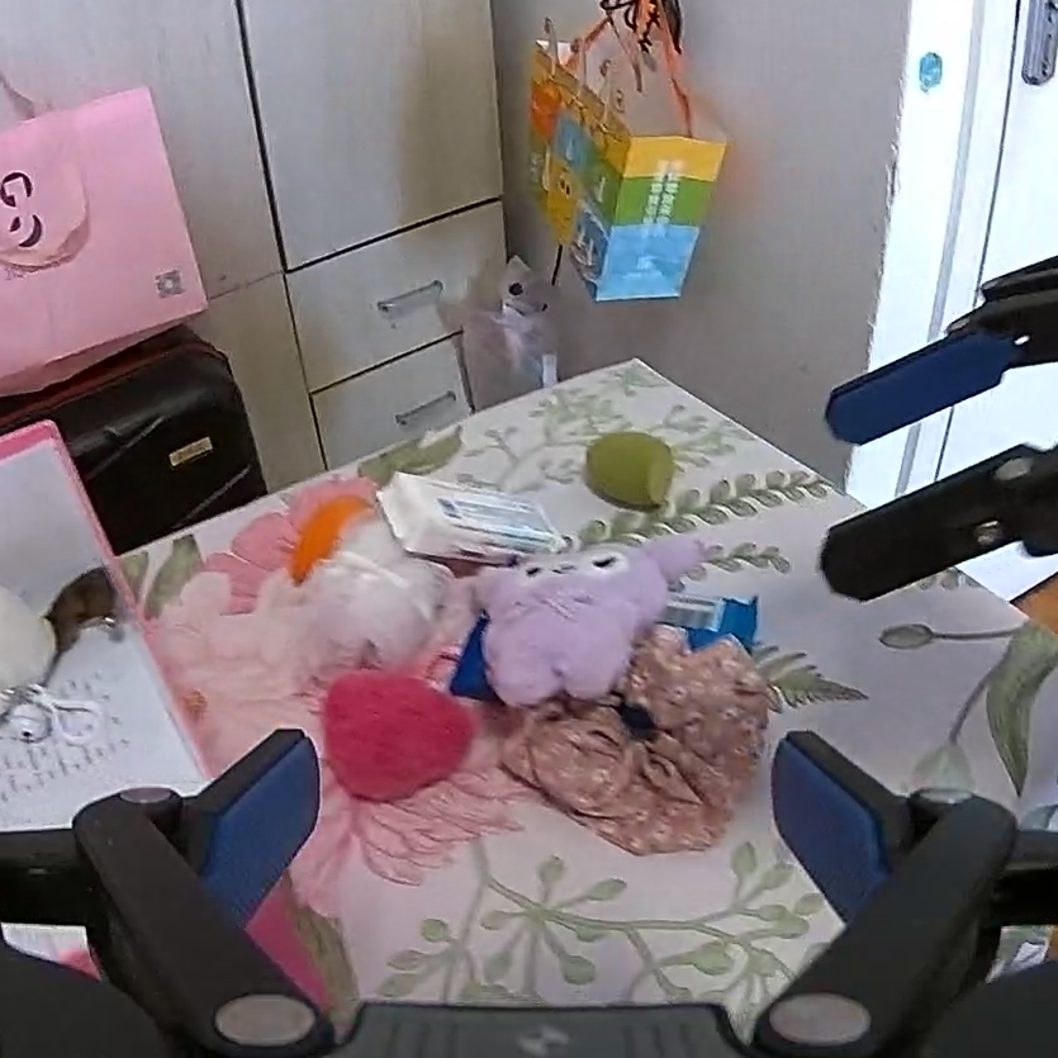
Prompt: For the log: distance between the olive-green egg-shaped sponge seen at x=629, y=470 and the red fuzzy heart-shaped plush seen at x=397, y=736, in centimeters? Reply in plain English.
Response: The segment joining the olive-green egg-shaped sponge seen at x=629, y=470 and the red fuzzy heart-shaped plush seen at x=397, y=736 has a length of 21.3 centimeters.

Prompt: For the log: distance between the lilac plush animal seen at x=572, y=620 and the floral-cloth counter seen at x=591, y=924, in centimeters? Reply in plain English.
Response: The segment joining the lilac plush animal seen at x=572, y=620 and the floral-cloth counter seen at x=591, y=924 has a length of 11.8 centimeters.

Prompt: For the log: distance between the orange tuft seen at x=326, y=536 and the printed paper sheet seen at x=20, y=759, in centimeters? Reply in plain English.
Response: The segment joining the orange tuft seen at x=326, y=536 and the printed paper sheet seen at x=20, y=759 has a length of 19.0 centimeters.

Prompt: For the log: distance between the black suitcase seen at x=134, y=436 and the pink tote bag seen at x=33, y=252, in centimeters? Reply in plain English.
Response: The segment joining the black suitcase seen at x=134, y=436 and the pink tote bag seen at x=33, y=252 has a length of 21.8 centimeters.

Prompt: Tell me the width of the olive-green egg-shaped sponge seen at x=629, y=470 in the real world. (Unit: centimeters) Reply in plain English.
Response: The breadth of the olive-green egg-shaped sponge seen at x=629, y=470 is about 5.1 centimeters.

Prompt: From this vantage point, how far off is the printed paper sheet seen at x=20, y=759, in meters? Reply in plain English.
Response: Looking through the camera, the printed paper sheet seen at x=20, y=759 is about 0.391 meters away.

